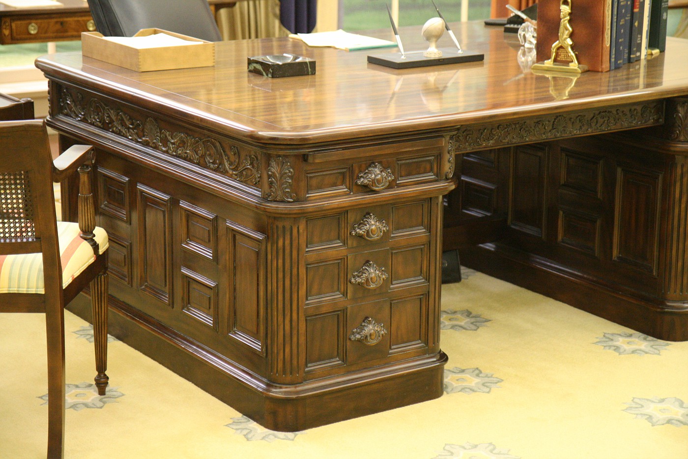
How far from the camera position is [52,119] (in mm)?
5309

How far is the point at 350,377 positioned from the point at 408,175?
1.83 feet

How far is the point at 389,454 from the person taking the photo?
159 inches

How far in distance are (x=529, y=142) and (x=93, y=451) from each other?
1504 millimetres

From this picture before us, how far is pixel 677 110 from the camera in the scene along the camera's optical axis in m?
4.93

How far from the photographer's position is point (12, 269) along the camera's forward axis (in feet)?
12.2

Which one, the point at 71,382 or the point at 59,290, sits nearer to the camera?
the point at 59,290

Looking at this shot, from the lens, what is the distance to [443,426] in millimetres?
4278

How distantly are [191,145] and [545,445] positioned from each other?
1.21m

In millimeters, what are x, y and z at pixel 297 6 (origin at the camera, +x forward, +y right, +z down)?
(10323, -297, -1411)

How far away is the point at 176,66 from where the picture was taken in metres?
5.13

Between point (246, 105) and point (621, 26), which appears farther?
point (621, 26)

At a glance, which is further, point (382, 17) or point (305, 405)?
point (382, 17)

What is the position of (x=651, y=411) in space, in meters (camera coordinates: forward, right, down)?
(4.44, 0.84, 0.49)

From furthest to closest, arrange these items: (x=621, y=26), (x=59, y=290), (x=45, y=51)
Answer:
(x=45, y=51) → (x=621, y=26) → (x=59, y=290)

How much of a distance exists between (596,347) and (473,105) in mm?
1235

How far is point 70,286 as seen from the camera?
3.92m

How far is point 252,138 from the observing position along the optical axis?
380 centimetres

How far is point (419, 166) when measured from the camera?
4190 millimetres

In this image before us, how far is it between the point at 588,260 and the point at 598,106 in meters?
1.22

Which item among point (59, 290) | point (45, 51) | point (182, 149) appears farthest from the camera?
point (45, 51)

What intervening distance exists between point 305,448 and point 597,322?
5.84 ft

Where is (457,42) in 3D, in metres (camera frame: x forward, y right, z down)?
(5.67, 0.40, -0.65)
